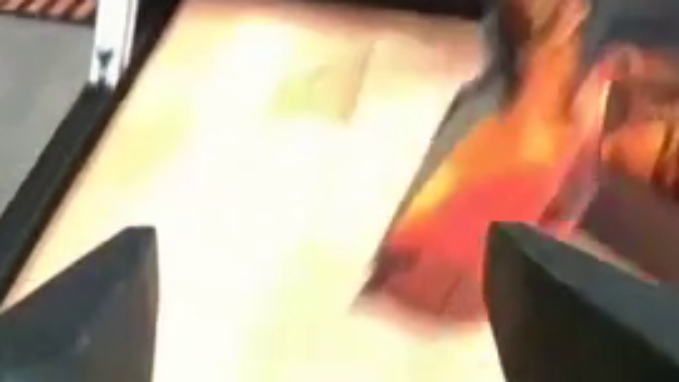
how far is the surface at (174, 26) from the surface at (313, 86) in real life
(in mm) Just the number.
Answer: 116
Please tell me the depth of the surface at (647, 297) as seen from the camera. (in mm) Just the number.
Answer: 87
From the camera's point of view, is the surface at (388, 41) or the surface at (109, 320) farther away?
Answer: surface at (388, 41)
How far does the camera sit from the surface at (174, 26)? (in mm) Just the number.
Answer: 550
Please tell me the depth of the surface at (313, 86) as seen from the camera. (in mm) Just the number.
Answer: 507
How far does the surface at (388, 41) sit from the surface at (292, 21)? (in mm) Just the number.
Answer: 67
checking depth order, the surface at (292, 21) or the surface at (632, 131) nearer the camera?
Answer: surface at (632, 131)
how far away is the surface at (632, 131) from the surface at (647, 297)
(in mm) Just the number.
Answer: 302
